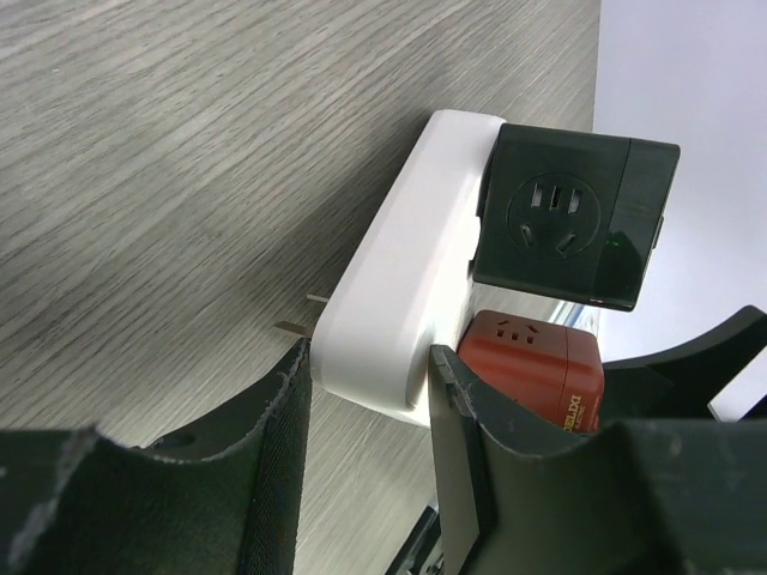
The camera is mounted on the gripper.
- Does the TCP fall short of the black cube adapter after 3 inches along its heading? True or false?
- False.
